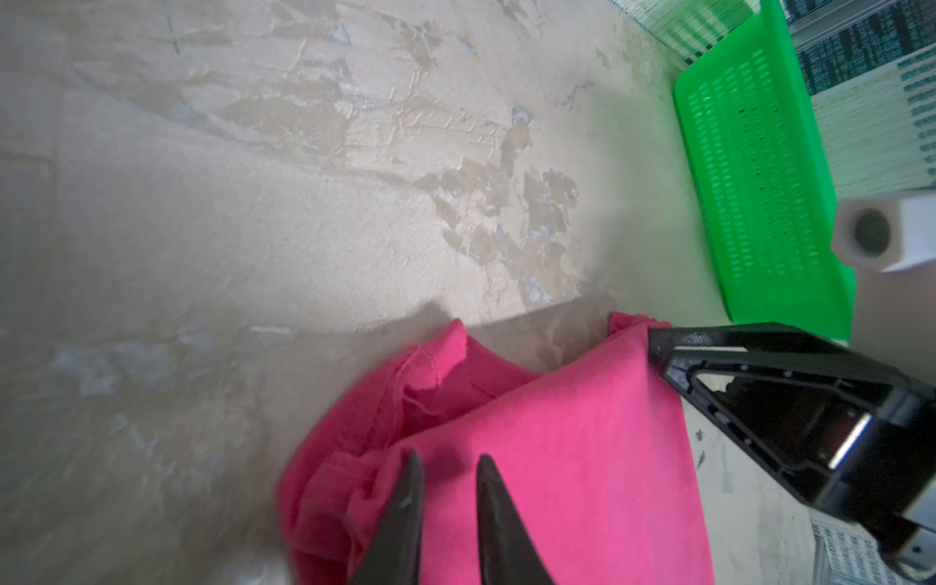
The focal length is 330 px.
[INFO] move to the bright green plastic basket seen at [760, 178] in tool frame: Right 0.328 m, up 0.027 m, forward 0.285 m.
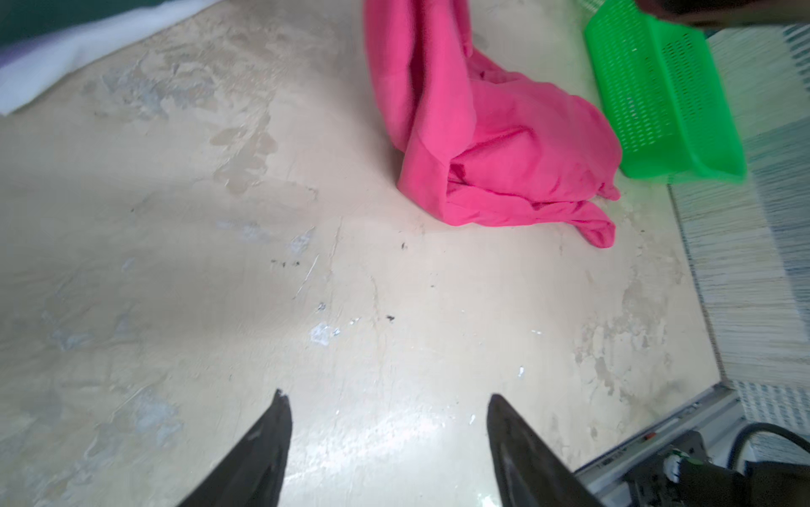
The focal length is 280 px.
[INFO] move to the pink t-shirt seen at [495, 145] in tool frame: Right 0.114 m, up 0.043 m, forward 0.248 m.
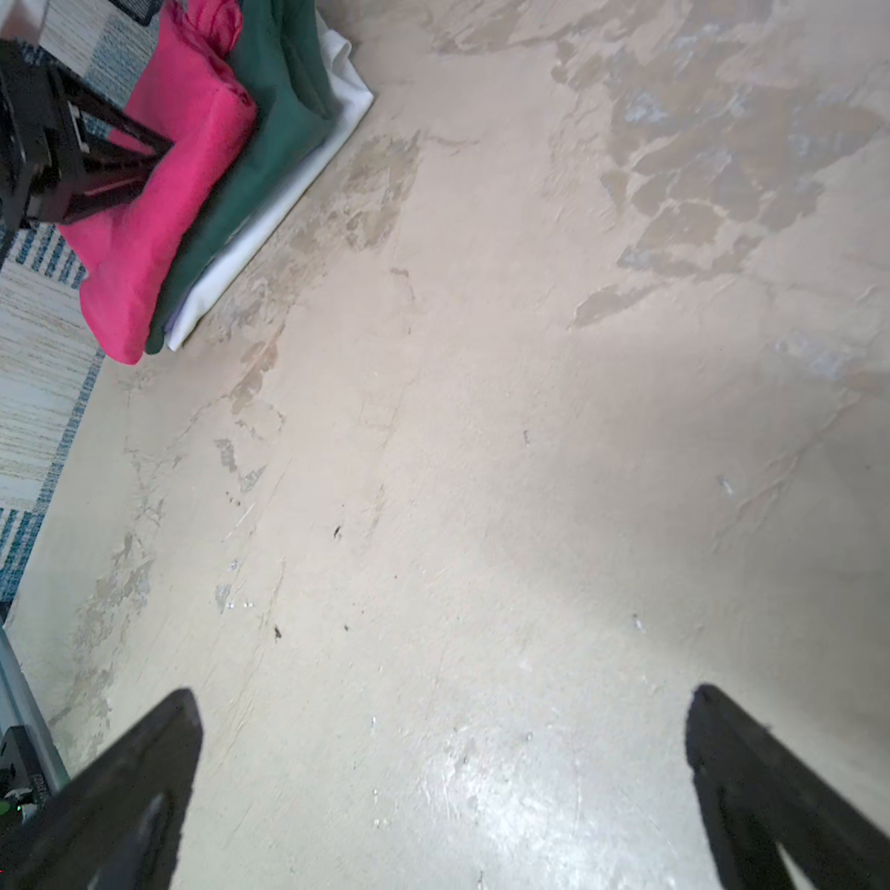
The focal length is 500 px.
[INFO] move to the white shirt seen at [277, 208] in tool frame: Left 0.122 m, up 0.065 m, forward 0.359 m.
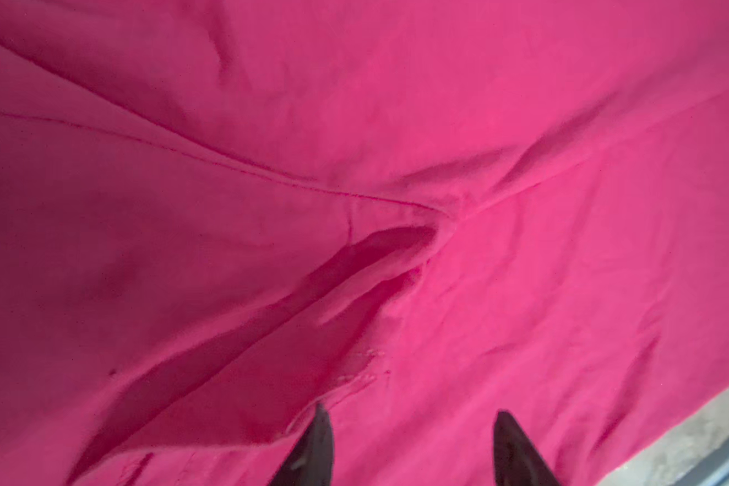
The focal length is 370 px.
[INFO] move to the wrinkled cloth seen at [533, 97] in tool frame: Right 0.056 m, up 0.058 m, forward 0.110 m.
